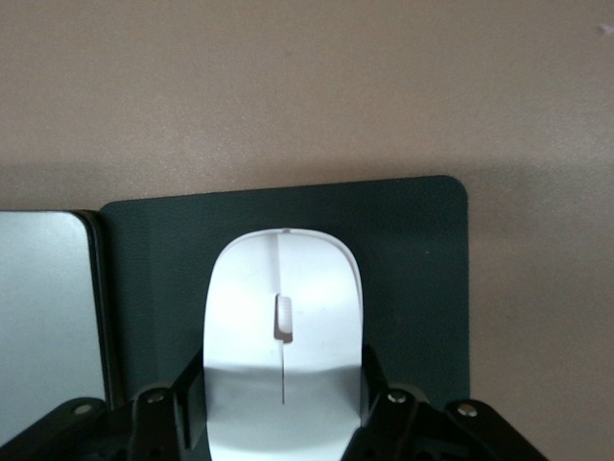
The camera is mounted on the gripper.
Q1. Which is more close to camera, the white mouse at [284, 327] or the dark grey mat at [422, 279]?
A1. the white mouse

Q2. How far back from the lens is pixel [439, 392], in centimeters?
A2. approx. 17.0 centimeters

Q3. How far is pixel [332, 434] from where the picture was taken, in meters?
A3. approx. 0.134 meters

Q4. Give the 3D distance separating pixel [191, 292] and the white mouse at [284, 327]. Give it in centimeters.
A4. approx. 5.9 centimeters

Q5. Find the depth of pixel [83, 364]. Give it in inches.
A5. approx. 6.3 inches

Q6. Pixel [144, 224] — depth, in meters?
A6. approx. 0.162 meters

